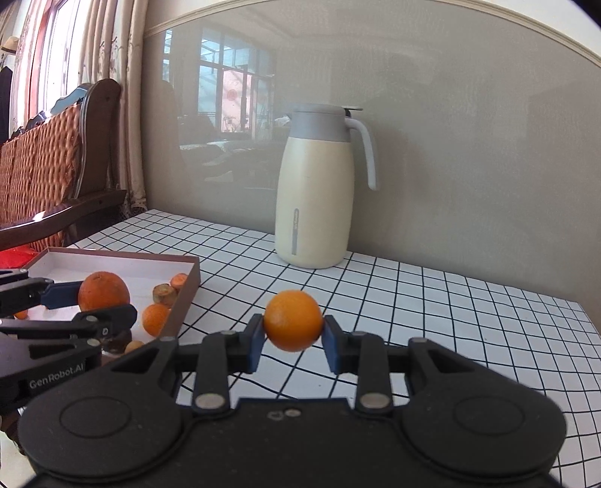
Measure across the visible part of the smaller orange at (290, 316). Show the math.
Physical size ≈ 3.2 cm
Endpoints: (279, 293), (306, 348)
Size in pixels = sqrt((306 - 279)^2 + (348 - 293)^2) = 61 px
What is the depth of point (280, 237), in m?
0.489
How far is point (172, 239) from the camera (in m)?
0.564
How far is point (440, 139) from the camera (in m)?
0.430
